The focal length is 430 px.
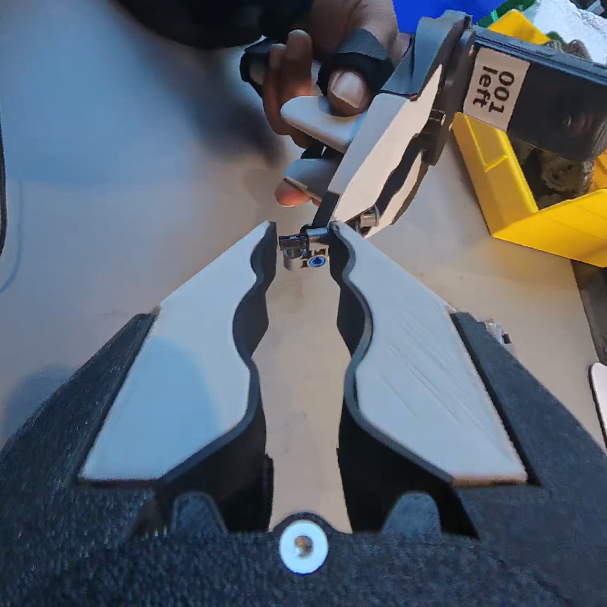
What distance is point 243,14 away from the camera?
0.294 metres

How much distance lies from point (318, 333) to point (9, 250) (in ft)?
0.488

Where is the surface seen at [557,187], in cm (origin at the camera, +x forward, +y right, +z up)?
(42.9, 26.2, 12.3)

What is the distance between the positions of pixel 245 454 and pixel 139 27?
271 millimetres

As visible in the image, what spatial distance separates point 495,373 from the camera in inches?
3.19

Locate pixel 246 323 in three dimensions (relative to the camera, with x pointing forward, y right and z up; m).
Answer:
(0.098, -0.013, -0.004)

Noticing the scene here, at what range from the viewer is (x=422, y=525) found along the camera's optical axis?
0.059 metres

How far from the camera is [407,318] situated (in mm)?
94

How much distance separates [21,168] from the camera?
0.178 meters

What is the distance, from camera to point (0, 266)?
0.533ft

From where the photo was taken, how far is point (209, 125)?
0.249 m

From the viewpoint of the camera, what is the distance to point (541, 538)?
0.192 ft

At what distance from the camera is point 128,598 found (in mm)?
50

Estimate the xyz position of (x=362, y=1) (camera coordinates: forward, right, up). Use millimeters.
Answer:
(220, 32, 166)
